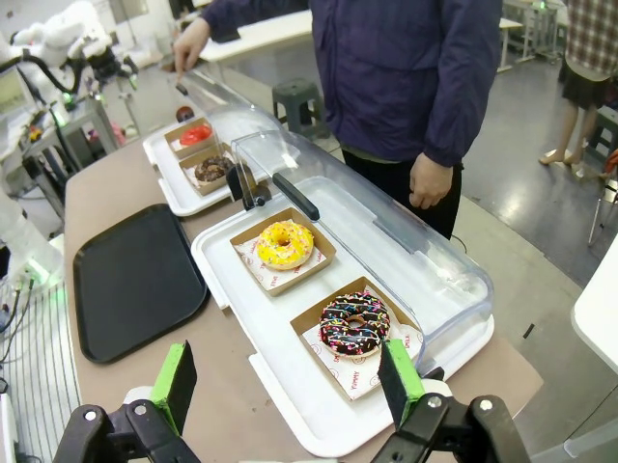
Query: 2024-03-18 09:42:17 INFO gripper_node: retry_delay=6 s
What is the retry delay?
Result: 6 s
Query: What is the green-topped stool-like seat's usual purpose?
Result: A stool is normally used for sitting on.
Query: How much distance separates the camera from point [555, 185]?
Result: ~69.7 inches
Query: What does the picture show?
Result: A gripper is held over a table with donuts in cardboard boxes on white trays with clear lids, next to an empty black tray, while a person in a dark jacket stands behind.
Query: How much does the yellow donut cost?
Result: Can't tell from the photo.
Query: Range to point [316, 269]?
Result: ~21.4 inches
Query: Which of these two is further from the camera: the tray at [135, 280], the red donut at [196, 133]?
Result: The red donut
